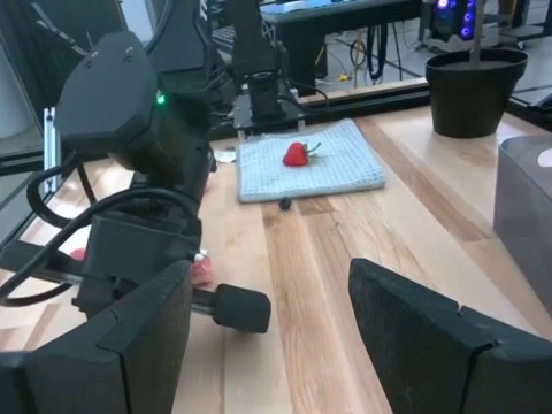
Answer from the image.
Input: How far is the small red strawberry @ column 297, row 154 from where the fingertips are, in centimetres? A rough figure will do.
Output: 42
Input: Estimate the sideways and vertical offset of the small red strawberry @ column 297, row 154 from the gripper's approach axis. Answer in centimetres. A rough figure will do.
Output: 7 to the right, then 5 down
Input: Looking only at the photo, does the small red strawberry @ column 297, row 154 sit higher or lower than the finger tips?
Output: higher
